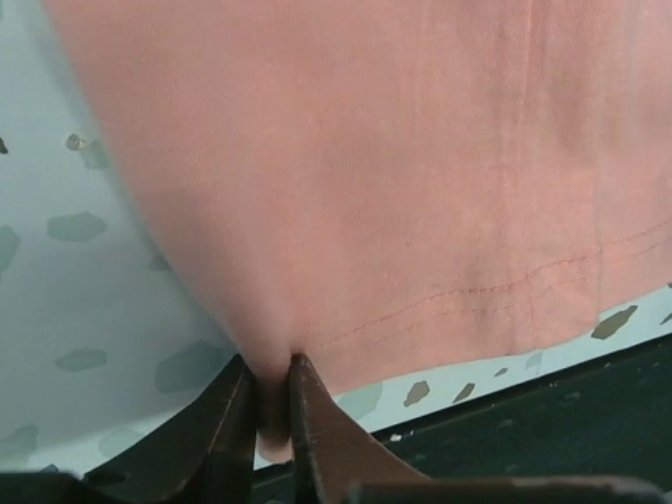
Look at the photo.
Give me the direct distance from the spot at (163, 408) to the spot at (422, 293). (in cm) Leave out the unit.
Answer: 7.7
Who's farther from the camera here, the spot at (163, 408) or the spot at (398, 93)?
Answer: spot at (163, 408)
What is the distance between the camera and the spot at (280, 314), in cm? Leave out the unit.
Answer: 13.8
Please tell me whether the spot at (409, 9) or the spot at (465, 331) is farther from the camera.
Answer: spot at (465, 331)
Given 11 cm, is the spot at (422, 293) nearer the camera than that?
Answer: No
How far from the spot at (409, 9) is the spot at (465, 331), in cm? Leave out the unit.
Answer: 8.9
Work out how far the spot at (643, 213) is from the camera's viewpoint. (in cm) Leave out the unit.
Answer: 17.2
